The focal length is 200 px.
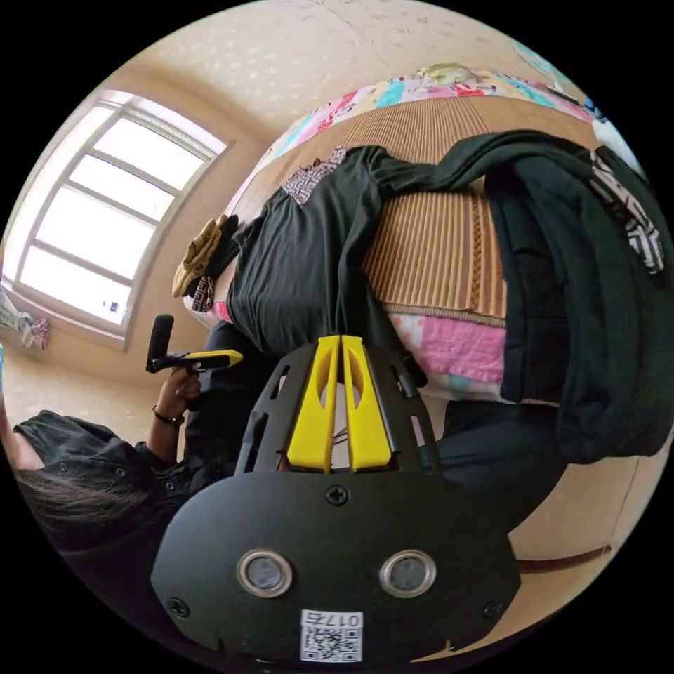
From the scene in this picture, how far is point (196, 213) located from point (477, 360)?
6.788 feet

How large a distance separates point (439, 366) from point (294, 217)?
0.487 metres

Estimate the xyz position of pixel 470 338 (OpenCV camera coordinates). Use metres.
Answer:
(0.159, -0.008, 0.202)

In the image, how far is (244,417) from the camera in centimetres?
46.7

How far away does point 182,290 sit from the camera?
712 millimetres

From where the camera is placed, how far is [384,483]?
49mm

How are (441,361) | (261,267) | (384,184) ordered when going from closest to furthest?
(441,361), (384,184), (261,267)

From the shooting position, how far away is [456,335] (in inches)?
8.40

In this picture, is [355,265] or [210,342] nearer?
[355,265]

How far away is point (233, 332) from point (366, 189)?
0.549 metres

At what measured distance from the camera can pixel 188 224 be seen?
1214mm

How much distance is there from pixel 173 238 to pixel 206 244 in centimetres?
105.9

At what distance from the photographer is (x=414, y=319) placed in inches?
9.72

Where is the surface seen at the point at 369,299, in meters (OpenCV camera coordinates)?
(0.048, -0.066, 0.277)

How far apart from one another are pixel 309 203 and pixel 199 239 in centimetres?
55.5

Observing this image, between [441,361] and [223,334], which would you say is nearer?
[441,361]

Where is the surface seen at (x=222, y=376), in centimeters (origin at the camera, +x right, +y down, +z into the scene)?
(-32.6, 8.9, 50.6)

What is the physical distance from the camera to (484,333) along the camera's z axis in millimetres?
192

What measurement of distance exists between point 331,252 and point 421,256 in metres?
0.166

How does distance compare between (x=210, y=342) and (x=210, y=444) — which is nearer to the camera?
(x=210, y=444)

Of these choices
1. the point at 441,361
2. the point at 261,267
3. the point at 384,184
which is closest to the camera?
the point at 441,361

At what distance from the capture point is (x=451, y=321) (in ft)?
0.718

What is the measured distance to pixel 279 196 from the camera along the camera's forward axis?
551 mm
